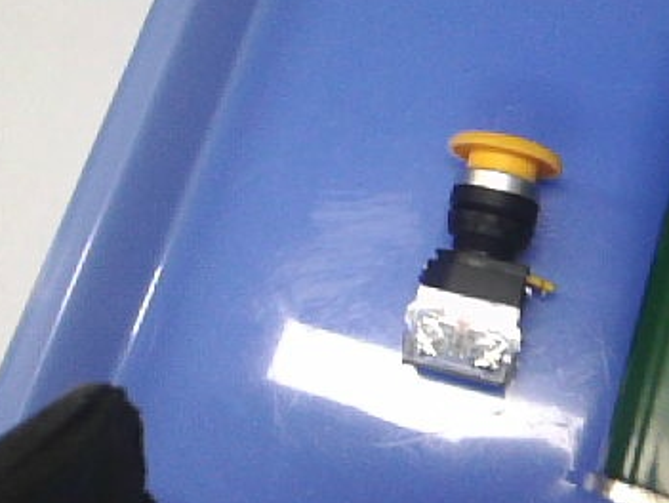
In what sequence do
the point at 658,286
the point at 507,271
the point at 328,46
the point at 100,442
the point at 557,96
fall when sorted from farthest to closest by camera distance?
the point at 328,46 > the point at 557,96 > the point at 507,271 > the point at 658,286 > the point at 100,442

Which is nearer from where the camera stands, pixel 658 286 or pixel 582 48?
pixel 658 286

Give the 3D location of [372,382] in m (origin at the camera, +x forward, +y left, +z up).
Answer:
(0.313, -0.013, -0.043)

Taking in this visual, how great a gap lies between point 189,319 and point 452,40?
0.136 metres

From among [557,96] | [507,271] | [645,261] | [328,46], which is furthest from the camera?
[328,46]

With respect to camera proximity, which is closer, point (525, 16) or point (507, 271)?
point (507, 271)

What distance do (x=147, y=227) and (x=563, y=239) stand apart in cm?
14.2

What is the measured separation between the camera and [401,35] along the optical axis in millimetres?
343

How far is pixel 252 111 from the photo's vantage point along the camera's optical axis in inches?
13.66

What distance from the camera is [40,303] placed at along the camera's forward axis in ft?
1.015

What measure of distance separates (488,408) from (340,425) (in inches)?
1.94

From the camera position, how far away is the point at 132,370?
0.330 metres

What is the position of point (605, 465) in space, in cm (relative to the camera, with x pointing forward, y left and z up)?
(23.9, -7.0, -5.6)

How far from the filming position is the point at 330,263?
0.326 meters

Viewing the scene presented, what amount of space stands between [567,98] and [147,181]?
0.148 metres

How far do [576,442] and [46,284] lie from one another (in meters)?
0.176

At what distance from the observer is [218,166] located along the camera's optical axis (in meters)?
0.343

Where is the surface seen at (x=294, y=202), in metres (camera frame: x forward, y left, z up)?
(0.335, 0.014, 0.017)

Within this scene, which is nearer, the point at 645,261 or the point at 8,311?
the point at 645,261

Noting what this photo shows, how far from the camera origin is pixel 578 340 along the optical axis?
0.302m

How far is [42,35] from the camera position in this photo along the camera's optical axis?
0.368m

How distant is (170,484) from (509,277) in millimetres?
131

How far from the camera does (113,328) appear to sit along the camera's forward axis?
1.068 ft
